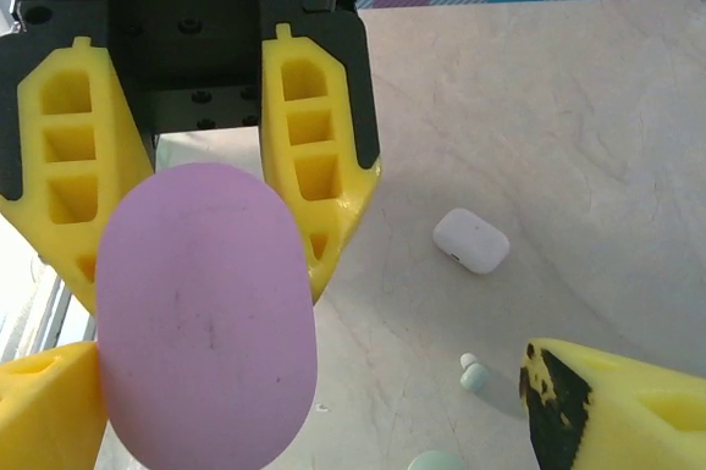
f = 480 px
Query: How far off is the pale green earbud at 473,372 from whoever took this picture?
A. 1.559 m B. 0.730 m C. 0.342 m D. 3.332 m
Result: C
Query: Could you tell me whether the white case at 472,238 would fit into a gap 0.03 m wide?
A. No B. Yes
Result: A
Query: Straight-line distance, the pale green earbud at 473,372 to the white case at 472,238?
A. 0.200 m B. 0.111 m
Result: B
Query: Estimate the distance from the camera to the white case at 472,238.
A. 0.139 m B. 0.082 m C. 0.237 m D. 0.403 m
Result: D
